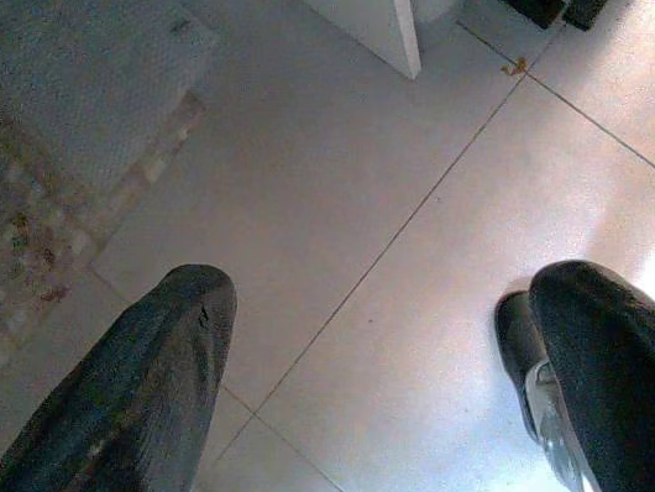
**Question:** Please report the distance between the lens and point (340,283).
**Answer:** ~66.5 centimeters

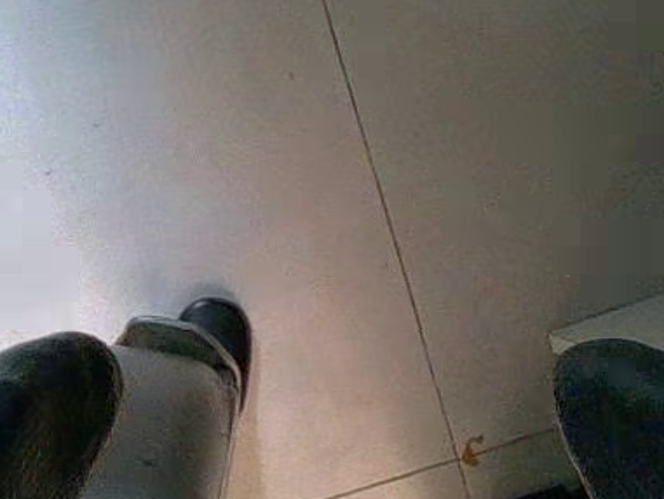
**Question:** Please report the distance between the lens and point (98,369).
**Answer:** ~9.4 centimeters

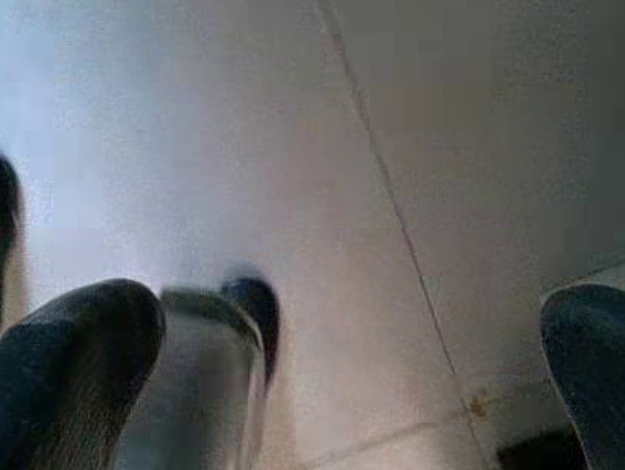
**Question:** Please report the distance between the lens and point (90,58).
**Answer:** ~55.1 centimeters

